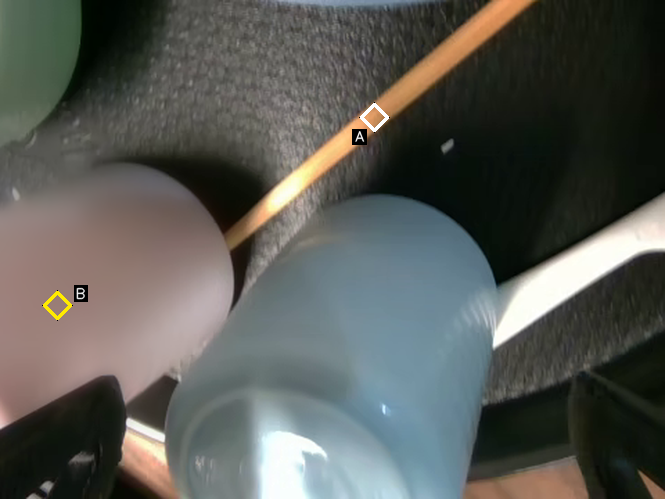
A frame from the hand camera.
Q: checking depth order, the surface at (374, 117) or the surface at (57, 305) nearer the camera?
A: the surface at (57, 305)
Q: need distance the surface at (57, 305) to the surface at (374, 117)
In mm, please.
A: about 99 millimeters
